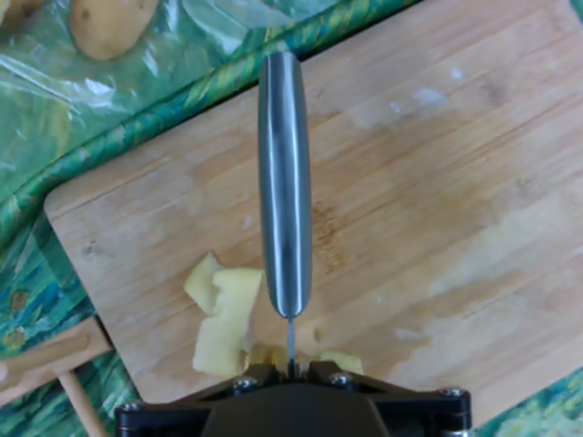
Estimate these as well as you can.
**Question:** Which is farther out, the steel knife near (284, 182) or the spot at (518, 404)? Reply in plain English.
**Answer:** Of the steel knife near (284, 182) and the spot at (518, 404), the one with the larger depth is the spot at (518, 404).

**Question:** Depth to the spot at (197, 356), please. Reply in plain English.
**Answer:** The depth of the spot at (197, 356) is 30.3 cm.

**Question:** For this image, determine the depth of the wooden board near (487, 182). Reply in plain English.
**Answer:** The camera is separated from the wooden board near (487, 182) by 31.7 cm.

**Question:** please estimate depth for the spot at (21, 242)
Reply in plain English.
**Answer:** Seen from the camera, the spot at (21, 242) lies at a depth of 32.3 cm.

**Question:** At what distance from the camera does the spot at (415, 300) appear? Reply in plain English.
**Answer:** The range from the camera to the spot at (415, 300) is 31.1 cm.

